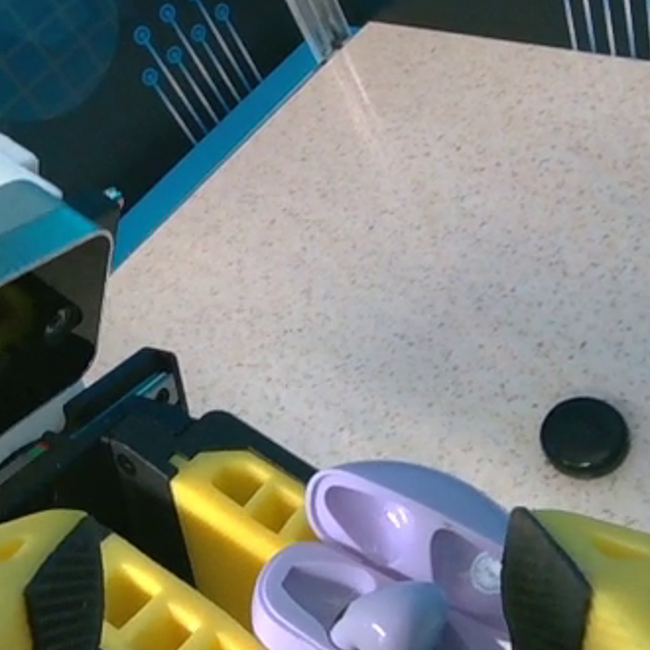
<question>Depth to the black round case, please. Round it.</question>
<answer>0.44 meters or so.</answer>
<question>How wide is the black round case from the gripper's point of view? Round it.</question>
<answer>I'd estimate 0.05 meters.</answer>
